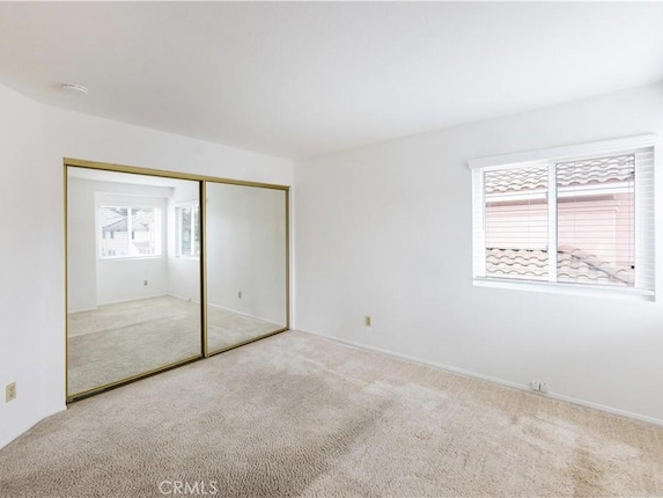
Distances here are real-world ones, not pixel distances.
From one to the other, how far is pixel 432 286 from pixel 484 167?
1.29m

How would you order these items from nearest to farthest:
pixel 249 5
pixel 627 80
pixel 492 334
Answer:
pixel 249 5 < pixel 627 80 < pixel 492 334

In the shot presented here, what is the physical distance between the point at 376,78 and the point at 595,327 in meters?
2.54

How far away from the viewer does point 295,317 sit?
4.82 metres

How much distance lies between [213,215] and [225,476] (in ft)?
8.97

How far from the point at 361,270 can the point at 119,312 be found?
2.77 meters

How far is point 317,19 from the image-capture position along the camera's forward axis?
5.15ft

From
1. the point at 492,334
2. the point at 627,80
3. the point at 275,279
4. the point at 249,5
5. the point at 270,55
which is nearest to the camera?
the point at 249,5

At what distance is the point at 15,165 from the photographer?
7.72ft

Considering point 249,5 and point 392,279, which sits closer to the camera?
point 249,5

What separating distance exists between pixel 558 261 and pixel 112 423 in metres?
3.85

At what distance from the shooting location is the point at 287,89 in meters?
2.37

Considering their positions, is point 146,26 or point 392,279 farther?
point 392,279

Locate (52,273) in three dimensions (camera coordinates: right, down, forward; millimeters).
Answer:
(-2236, 199, 2649)

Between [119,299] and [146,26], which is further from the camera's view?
[119,299]

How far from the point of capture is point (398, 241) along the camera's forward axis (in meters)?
3.67

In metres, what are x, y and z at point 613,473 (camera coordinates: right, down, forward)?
(1.67, 1.32, 1.88)

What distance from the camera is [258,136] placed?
352 cm

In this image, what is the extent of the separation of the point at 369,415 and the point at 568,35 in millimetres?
2761

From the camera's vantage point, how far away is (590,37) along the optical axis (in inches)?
68.2

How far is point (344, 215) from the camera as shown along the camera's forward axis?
4185 millimetres

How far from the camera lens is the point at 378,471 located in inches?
76.4

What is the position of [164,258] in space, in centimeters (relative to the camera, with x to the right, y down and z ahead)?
(-199, 12, 393)
